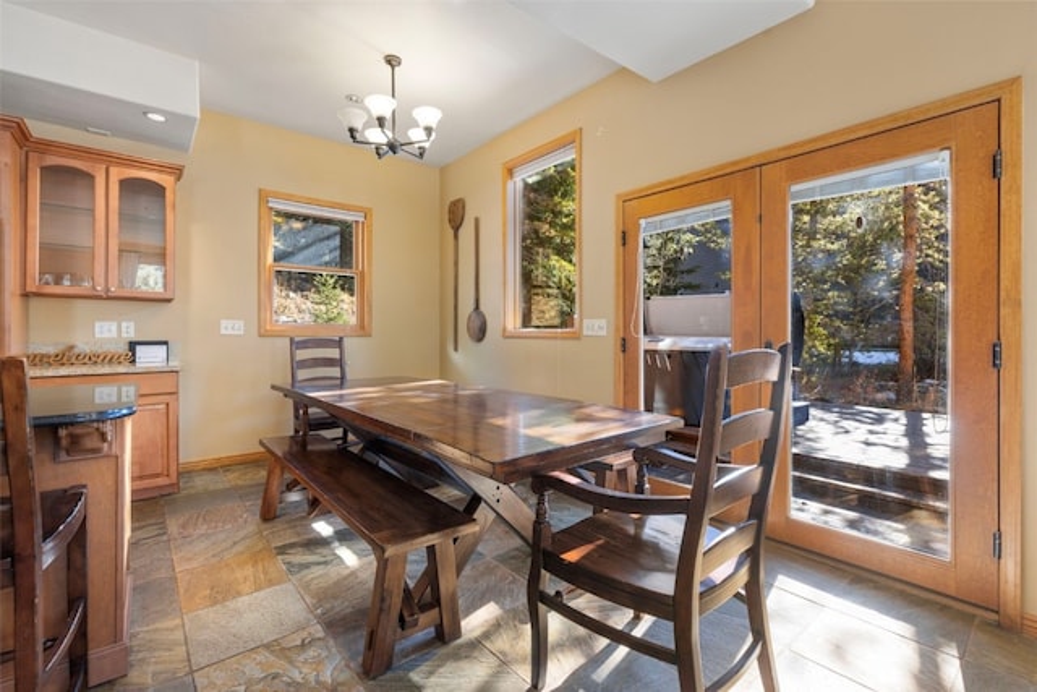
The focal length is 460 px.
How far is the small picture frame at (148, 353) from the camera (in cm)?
334.4
